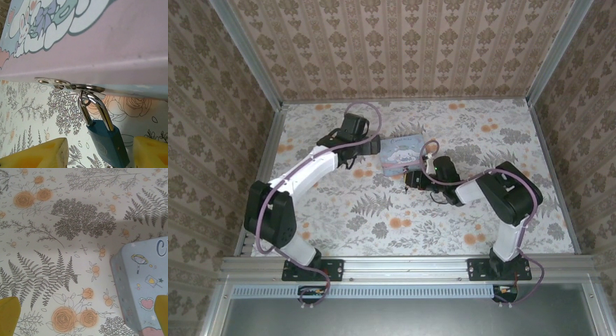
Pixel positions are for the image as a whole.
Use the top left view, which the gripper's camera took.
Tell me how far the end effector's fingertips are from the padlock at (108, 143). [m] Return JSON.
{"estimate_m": 0.006}
